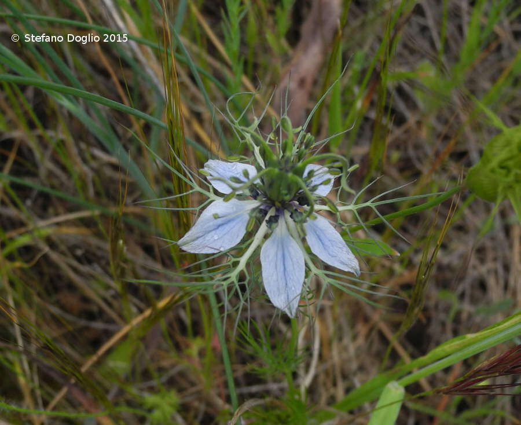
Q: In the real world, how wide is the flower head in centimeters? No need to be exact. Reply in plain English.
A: 4 cm or so.
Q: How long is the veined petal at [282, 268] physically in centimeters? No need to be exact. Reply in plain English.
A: About 2 cm.
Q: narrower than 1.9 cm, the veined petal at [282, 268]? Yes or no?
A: Yes.
